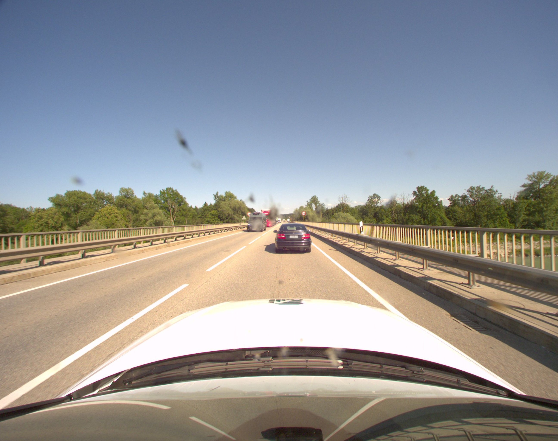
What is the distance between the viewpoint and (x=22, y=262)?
6.95 metres

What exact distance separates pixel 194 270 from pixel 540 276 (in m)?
7.21

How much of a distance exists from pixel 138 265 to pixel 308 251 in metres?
6.52

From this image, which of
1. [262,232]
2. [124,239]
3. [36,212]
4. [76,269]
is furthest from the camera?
[36,212]

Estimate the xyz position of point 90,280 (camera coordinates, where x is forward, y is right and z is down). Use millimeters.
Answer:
(5558, -5113, 1599)

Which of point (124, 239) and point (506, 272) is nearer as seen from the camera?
point (506, 272)

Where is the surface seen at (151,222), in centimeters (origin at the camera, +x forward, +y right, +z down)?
(6680, -4207, 118)

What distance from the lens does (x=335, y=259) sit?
26.2 feet

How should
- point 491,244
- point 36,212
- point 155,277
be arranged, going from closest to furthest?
point 491,244 → point 155,277 → point 36,212

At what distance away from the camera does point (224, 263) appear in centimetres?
756

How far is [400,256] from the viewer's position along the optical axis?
7.28 meters

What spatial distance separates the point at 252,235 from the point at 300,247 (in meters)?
13.6

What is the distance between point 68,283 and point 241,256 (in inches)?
204

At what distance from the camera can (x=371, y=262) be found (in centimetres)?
724

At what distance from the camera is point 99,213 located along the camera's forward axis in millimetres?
75952

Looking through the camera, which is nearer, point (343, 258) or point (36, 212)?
point (343, 258)

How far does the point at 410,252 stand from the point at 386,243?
144 centimetres

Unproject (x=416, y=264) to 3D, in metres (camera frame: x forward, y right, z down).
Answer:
(5.94, 3.81, 1.27)

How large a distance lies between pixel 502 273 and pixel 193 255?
951 cm

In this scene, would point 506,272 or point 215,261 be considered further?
point 215,261

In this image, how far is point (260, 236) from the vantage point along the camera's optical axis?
19861 mm

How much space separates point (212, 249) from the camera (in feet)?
37.3

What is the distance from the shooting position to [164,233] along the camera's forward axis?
12.7 m
